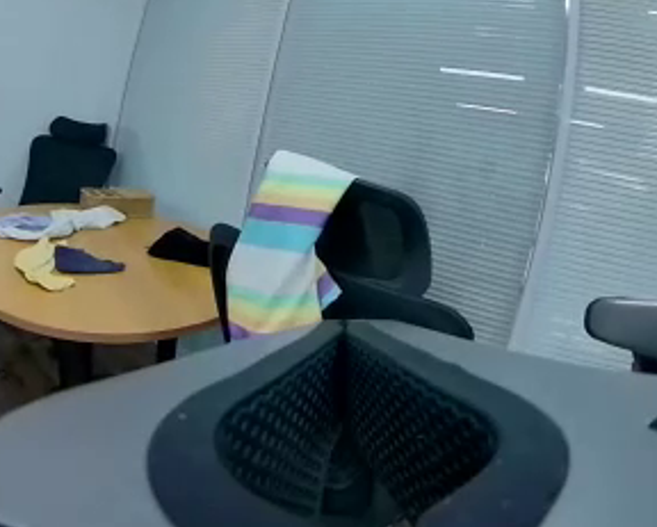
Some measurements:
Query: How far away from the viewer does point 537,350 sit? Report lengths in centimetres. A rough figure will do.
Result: Close to 102 cm.
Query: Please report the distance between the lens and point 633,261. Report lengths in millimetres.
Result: Maybe 842 mm.
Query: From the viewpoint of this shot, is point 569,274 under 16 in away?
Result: No
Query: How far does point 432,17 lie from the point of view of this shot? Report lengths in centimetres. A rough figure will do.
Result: It's roughly 93 cm from the lens.
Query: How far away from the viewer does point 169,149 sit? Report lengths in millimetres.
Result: Close to 1576 mm.
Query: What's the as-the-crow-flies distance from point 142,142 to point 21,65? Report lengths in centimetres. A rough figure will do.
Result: Roughly 84 cm in a straight line.
